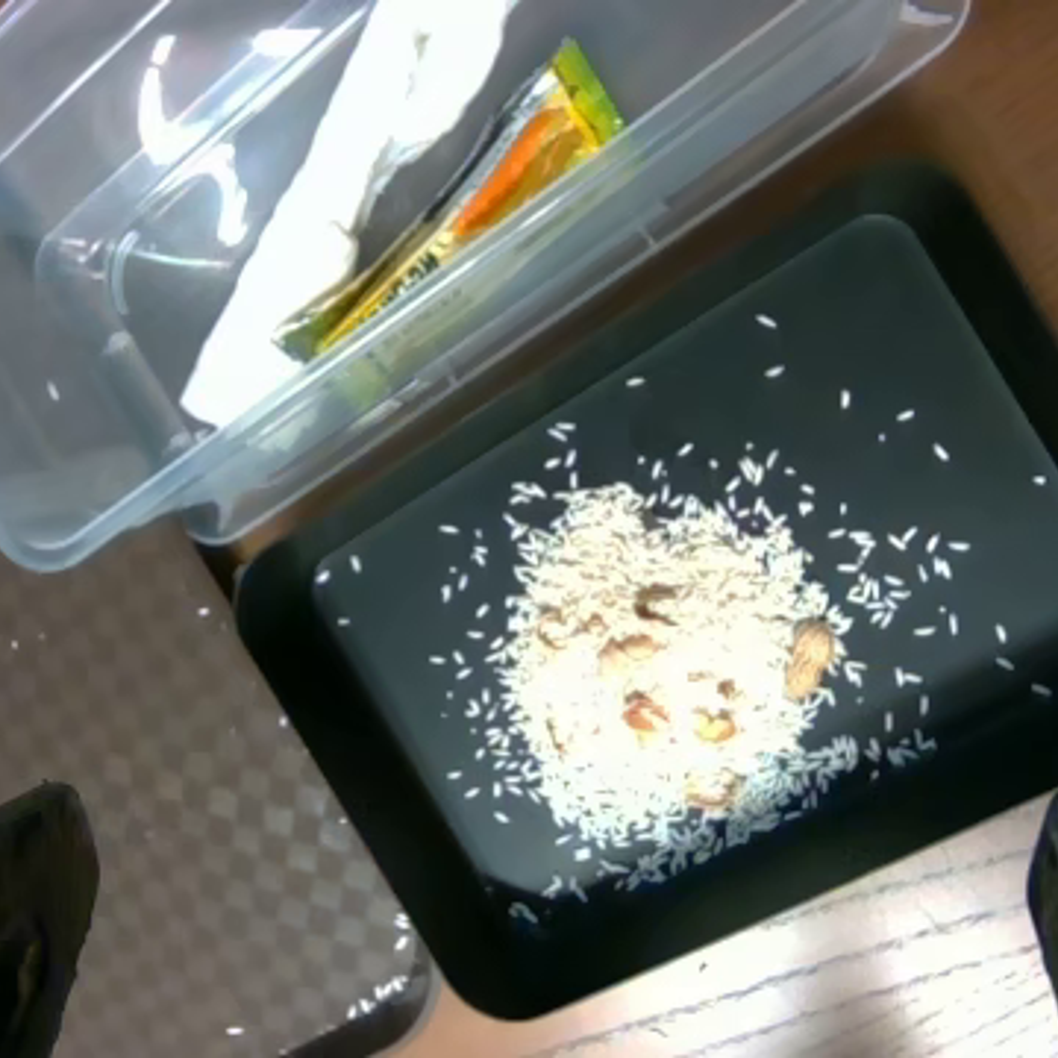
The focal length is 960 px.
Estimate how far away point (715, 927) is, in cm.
32.8
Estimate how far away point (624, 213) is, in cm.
30.4
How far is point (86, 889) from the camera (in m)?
0.097
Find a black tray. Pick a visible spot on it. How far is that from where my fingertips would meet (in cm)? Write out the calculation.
Where the fingertips would meet: at (548, 875), depth ≈ 9.5 cm
Black tray: at (868, 298), depth ≈ 30.6 cm
Forward = object depth - fingertip depth = 30.6 - 9.5 = 21.1 cm
Right of the fingertips ≈ 10.3 cm
Down from the fingertips ≈ -10.8 cm
Distance = sqrt(forward^2 + right^2 + down^2) = sqrt(21.1^2 + 10.3^2 + (-10.8)^2) = 25.8 cm
